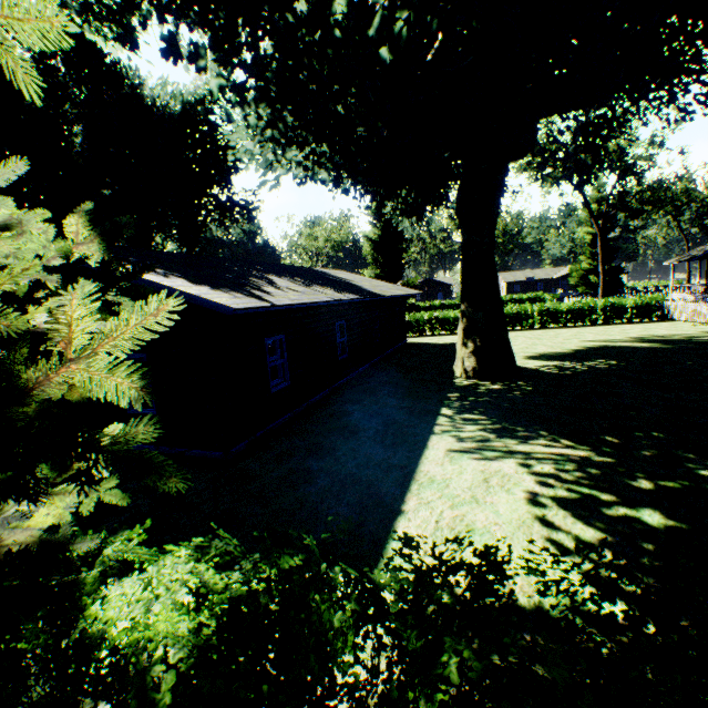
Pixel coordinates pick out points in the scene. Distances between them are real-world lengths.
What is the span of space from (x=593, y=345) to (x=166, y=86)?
28.6m

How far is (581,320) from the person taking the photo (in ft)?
90.9

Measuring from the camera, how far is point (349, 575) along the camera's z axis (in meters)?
2.39

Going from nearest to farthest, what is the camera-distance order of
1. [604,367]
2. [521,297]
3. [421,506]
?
[421,506], [604,367], [521,297]

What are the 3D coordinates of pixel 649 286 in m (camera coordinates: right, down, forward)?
(58.20, -13.36, 69.80)

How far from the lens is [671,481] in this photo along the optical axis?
6.13 m

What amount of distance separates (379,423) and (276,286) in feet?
17.4

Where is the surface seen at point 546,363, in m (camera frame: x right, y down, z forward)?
(8.54, 0.43, 15.72)

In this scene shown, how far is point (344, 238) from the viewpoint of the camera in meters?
78.0

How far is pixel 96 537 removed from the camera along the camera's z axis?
2.91 metres

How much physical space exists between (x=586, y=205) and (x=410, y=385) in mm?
37032

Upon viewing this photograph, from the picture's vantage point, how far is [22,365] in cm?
150

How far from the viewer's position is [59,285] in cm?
275

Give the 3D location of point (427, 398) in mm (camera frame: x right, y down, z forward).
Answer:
(2506, 1507, 12156)

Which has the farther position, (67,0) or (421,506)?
(67,0)

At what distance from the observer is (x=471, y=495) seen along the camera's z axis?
6.22 metres

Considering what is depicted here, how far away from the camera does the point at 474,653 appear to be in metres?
3.54

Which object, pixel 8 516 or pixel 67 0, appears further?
pixel 67 0

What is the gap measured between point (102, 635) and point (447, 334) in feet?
96.1

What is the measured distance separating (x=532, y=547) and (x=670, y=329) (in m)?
24.7

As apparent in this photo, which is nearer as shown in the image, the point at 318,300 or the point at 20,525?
the point at 20,525

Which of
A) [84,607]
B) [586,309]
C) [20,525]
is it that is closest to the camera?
[84,607]

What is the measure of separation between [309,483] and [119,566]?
14.9ft
